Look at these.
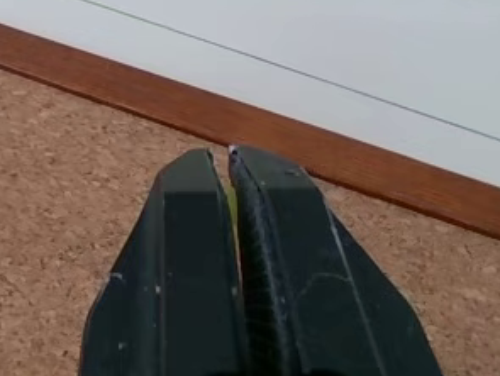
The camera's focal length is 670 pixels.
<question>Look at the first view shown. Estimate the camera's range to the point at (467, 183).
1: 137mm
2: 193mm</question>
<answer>2</answer>
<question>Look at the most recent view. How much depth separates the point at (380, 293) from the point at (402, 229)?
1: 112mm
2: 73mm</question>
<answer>1</answer>
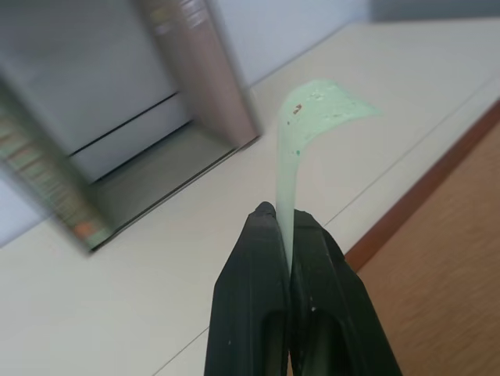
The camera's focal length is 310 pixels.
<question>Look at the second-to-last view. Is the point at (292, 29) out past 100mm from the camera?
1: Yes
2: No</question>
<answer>1</answer>
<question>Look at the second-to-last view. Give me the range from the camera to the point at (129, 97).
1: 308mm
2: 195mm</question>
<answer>2</answer>
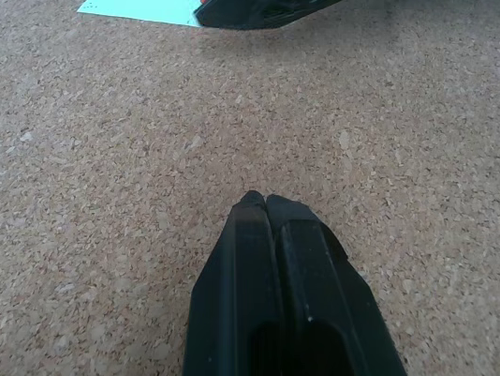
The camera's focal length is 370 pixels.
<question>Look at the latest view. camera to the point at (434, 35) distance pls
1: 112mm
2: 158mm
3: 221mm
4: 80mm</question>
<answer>2</answer>
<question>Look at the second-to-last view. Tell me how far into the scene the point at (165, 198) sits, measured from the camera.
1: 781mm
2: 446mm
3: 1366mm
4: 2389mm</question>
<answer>2</answer>
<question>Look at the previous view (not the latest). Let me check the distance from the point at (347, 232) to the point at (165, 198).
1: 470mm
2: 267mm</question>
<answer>2</answer>
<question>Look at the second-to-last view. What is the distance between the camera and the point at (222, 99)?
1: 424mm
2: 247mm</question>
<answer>1</answer>
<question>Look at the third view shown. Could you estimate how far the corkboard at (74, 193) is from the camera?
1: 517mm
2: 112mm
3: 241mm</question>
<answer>2</answer>
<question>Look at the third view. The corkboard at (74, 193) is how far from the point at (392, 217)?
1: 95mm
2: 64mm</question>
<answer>1</answer>
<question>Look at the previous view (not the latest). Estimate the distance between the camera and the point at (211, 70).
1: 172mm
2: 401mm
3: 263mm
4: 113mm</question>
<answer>2</answer>
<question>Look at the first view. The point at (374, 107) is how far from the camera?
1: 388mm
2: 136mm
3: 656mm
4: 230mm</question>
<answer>4</answer>
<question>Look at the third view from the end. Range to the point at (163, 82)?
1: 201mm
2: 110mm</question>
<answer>1</answer>
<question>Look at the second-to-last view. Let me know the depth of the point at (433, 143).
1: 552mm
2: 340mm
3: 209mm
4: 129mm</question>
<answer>2</answer>
